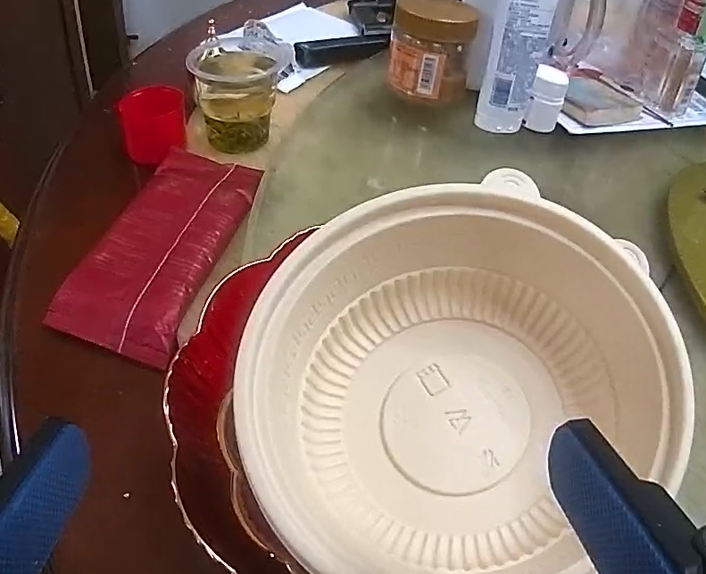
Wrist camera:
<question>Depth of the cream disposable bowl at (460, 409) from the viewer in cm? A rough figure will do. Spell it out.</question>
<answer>nineteen centimetres</answer>
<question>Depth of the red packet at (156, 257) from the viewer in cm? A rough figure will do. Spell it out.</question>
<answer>thirty-two centimetres</answer>
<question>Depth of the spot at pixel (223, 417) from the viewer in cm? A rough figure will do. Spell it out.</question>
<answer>twenty centimetres</answer>
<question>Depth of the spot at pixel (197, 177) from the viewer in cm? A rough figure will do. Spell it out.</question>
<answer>thirty-seven centimetres</answer>
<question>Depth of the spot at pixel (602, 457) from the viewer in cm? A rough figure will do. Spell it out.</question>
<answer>nine centimetres</answer>
